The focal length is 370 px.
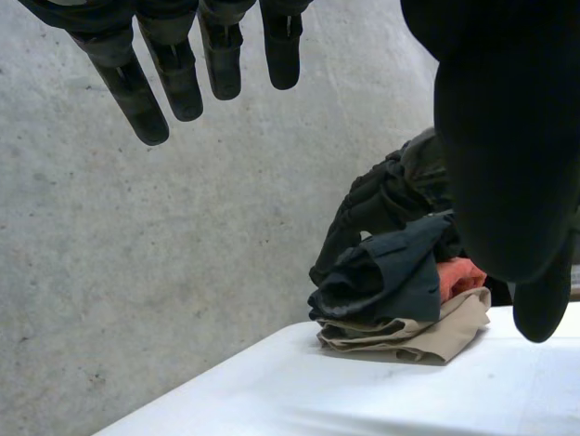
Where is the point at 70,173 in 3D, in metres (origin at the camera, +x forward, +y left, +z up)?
(0.605, 0.366, 0.074)

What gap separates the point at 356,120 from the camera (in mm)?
1345

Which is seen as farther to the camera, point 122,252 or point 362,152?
point 362,152

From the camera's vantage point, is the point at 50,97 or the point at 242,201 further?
the point at 242,201

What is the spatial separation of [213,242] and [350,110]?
0.80 metres

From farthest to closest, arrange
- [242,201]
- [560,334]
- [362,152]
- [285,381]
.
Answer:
[362,152] → [242,201] → [285,381] → [560,334]

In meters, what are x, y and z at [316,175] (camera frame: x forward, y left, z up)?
(1.098, -0.081, 0.128)

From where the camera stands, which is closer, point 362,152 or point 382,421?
point 382,421

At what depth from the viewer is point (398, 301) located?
1.559 ft

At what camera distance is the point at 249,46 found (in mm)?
1006

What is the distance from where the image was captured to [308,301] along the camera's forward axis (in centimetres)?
58.9

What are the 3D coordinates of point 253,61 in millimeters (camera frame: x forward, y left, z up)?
(1008, 100, 431)

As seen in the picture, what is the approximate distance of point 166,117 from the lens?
764 millimetres

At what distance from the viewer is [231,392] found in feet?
1.77

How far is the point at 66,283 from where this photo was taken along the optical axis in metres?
0.56

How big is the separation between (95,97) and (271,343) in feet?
1.91

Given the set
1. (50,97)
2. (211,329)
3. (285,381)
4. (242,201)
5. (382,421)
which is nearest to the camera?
(382,421)

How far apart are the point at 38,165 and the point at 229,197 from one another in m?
0.37

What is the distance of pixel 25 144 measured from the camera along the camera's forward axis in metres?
0.57

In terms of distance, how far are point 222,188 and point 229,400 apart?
1.503 ft

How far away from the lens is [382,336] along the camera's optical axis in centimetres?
49.0

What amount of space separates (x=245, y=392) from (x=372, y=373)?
7.38 inches

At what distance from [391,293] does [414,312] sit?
3.8 cm
